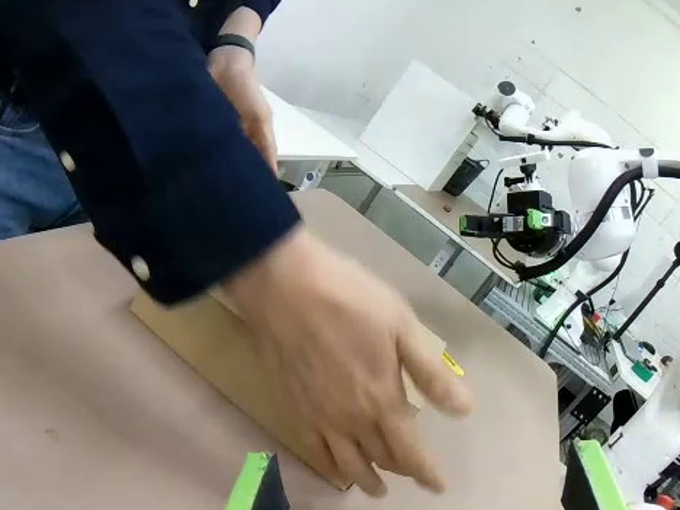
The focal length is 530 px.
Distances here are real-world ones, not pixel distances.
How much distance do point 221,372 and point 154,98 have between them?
0.227m

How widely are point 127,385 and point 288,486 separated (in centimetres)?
14.1

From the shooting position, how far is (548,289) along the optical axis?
2.039 meters

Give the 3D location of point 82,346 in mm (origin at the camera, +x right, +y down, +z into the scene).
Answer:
(-196, 65, 361)

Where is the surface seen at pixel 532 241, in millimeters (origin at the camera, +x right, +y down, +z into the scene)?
(260, -20, 681)

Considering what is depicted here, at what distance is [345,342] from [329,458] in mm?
105

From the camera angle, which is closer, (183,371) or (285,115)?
(183,371)

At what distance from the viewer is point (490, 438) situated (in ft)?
1.933

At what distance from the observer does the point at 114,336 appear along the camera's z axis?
15.42 inches

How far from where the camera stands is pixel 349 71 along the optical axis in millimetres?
2848

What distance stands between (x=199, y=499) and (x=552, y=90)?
128.87 inches

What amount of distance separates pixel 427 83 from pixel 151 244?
204.8cm

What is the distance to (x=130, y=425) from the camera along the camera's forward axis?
33.1 cm

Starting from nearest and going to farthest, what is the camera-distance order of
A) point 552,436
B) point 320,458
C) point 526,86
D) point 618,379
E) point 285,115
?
point 320,458 → point 552,436 → point 285,115 → point 618,379 → point 526,86

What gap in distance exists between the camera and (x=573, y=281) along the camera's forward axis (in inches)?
76.83

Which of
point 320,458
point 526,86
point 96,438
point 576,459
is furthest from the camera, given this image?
point 526,86

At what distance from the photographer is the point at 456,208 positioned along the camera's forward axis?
2.305m

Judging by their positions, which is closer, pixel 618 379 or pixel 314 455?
pixel 314 455

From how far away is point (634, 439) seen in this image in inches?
28.62

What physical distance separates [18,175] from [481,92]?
3094mm

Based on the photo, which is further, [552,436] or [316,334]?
[552,436]

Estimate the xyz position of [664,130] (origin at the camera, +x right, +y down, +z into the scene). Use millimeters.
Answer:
(2005, -826, 2797)

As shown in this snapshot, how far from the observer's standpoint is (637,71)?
2.787 m
